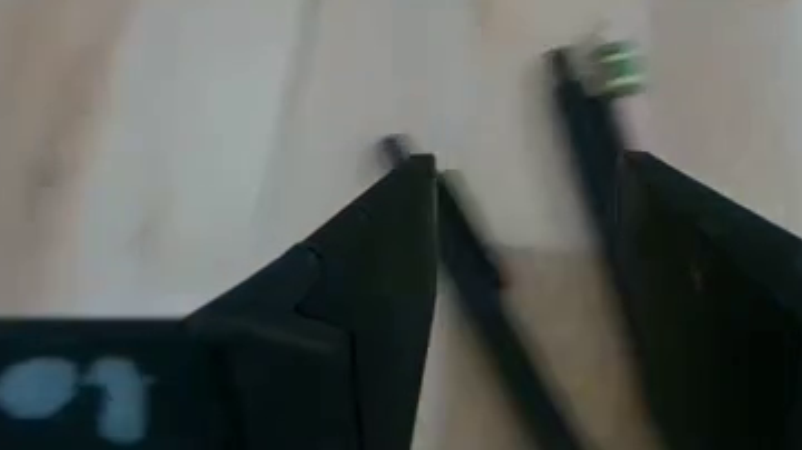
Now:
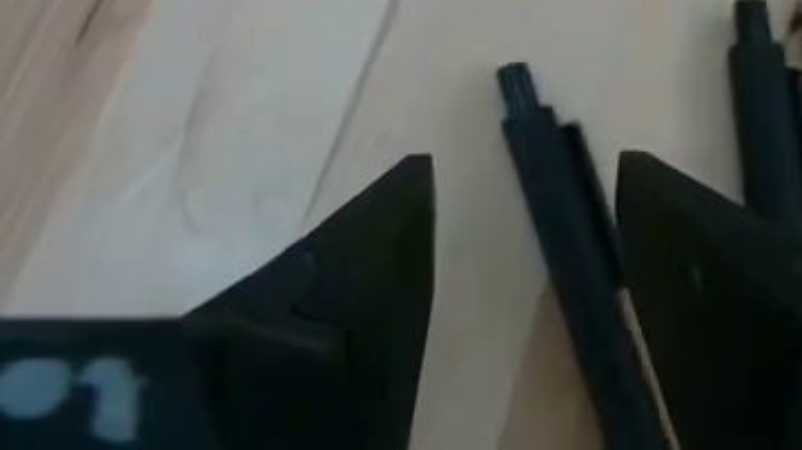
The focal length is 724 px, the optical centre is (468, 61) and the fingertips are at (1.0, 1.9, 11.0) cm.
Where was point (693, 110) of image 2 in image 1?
[532, 142]
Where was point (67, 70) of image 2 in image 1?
[30, 204]
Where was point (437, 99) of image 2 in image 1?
[337, 173]
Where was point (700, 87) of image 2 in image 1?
[536, 123]
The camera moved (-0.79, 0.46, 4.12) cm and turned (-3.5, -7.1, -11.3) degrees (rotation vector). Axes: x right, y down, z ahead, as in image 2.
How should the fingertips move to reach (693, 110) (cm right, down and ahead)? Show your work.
Match in image 1: (532, 142)
Lens distortion: small
Corrected for the turn = (532, 142) rotated by (3.5, 7.1, 11.3) degrees = (610, 119)
Disparity in x = 610 - 693 = -83 px
Pixels from centre = 610 - 468 = 142 px
Depth = (focal length * move right - pixels from centre * move ahead) / disparity = (724 * (-0.79) - 142 * 4.12) / (-83) = (-571.96 - 585.04) / (-83) = -1157 / (-83) = 13.9 cm
Right of the camera = (x - centre x) * depth / focal length = (693 - 468) * 13.9 / 724 = 4.3 cm
Down from the camera = (y - centre y) * depth / focal length = (110 - 61) * 13.9 / 724 = 0.9 cm
Offset = (right, down, depth) - fingertips = (4.3, 0.9, 13.9) - (1.0, 1.9, 11.0) = (3.3, -1.0, 2.9) cm
Would the fingertips close on that exact spot? no
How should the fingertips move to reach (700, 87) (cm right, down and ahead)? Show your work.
Match in image 1: (536, 123)
Lens distortion: small
Corrected for the turn = (536, 123) rotated by (3.5, 7.1, 11.3) degrees = (618, 101)
Disparity in x = 618 - 700 = -82 px
Pixels from centre = 618 - 468 = 150 px
Depth = (focal length * move right - pixels from centre * move ahead) / disparity = (724 * (-0.79) - 150 * 4.12) / (-82) = (-571.96 - 618) / (-82) = -1189.96 / (-82) = 14.5 cm
Right of the camera = (x - centre x) * depth / focal length = (700 - 468) * 14.5 / 724 = 4.6 cm
Down from the camera = (y - centre y) * depth / focal length = (87 - 61) * 14.5 / 724 = 0.5 cm
Offset = (right, down, depth) - fingertips = (4.6, 0.5, 14.5) - (1.0, 1.9, 11.0) = (3.6, -1.4, 3.5) cm
Would the fingertips close on that exact spot? no
